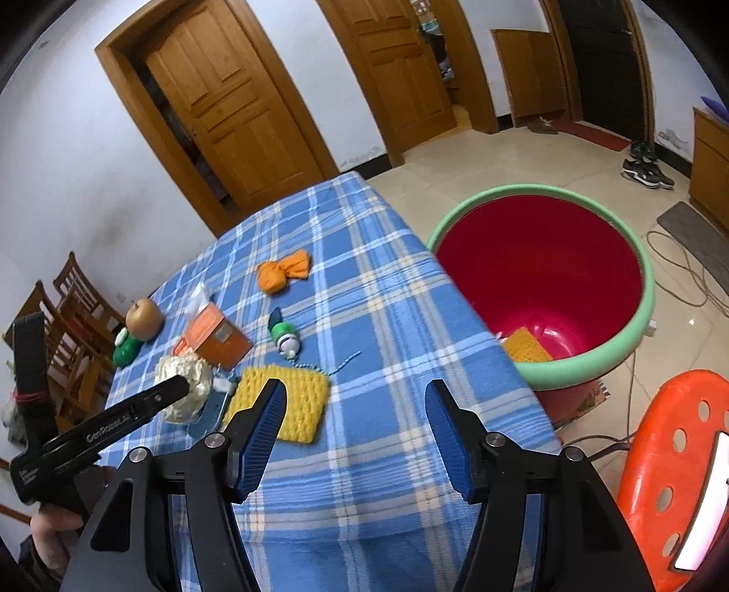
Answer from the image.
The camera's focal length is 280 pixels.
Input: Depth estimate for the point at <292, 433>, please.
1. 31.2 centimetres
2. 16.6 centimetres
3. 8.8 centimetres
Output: 2. 16.6 centimetres
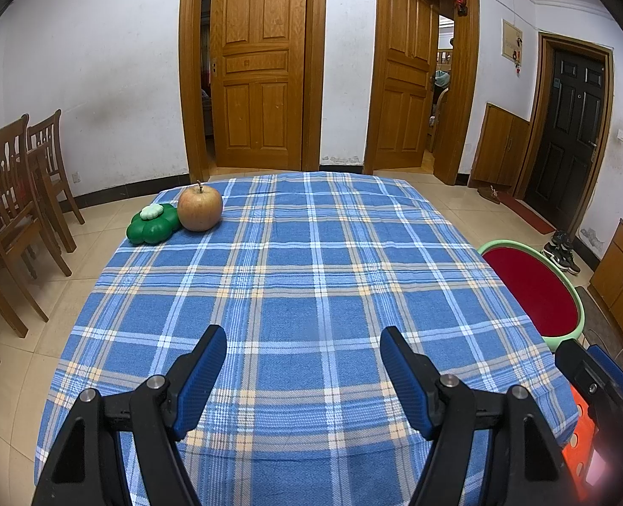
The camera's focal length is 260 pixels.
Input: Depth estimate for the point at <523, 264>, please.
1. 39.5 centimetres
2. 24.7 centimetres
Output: 1. 39.5 centimetres
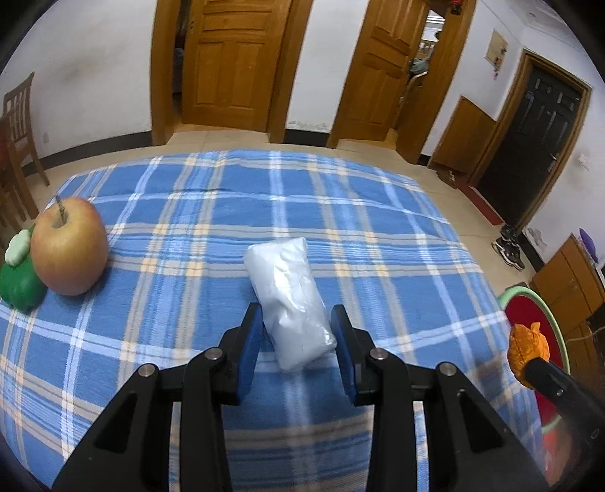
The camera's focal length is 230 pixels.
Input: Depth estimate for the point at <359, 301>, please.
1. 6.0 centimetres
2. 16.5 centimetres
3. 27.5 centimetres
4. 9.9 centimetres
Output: 2. 16.5 centimetres
